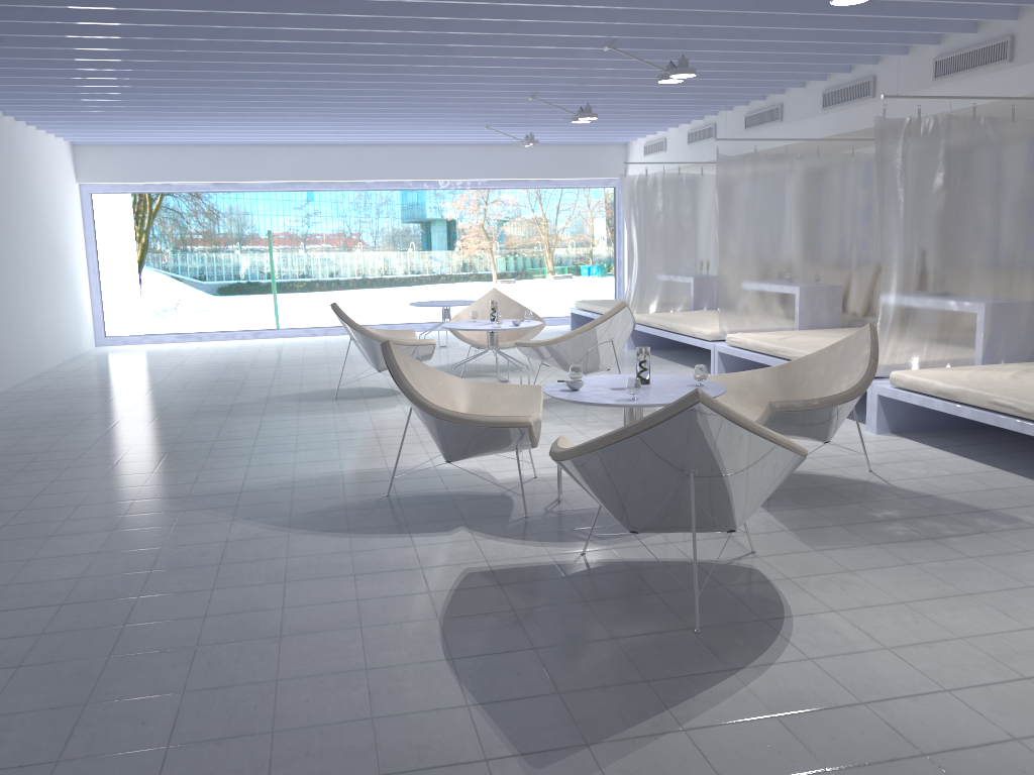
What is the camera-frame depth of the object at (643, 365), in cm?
404.8
